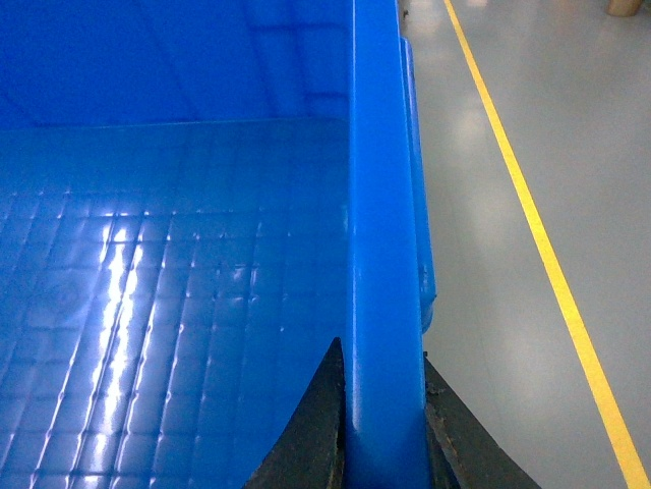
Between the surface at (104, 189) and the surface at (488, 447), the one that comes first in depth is the surface at (488, 447).
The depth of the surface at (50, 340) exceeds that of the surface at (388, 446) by 19.0 centimeters.
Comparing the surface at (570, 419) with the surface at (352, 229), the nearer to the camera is the surface at (352, 229).
